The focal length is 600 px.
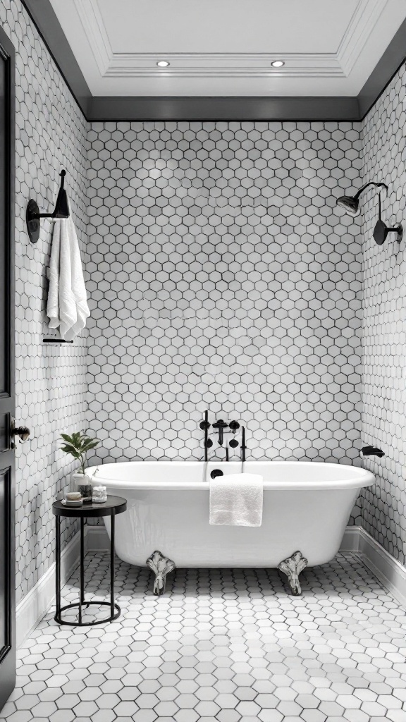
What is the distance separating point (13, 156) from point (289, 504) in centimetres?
216

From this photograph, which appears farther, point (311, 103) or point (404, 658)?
point (311, 103)

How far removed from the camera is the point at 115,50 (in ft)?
11.5

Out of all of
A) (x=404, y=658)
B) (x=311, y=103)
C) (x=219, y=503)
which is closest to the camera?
(x=404, y=658)

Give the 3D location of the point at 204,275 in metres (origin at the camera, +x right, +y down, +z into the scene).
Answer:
(0.01, -0.58, 4.05)

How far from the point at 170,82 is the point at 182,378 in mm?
1905

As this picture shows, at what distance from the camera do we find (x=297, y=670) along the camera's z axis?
95.2 inches

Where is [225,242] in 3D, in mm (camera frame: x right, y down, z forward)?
(151, -800, 4055)

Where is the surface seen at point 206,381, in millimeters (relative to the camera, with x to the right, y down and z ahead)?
(26, 141, 4059)

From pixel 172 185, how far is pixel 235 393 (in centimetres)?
147

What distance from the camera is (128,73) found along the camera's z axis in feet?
12.0

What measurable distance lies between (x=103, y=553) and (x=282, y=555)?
129cm

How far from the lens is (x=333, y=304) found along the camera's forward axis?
4.07 m

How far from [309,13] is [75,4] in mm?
1200

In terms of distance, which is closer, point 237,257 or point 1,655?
point 1,655

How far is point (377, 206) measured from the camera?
3719mm

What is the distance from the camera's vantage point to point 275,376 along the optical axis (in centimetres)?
406

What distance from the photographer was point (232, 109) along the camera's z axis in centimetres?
400

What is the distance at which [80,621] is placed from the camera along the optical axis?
2.83m

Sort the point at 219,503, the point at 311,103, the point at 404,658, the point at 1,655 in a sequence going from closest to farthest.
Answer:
the point at 1,655, the point at 404,658, the point at 219,503, the point at 311,103

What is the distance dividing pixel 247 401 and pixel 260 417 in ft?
0.45

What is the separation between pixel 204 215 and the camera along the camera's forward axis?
405 cm
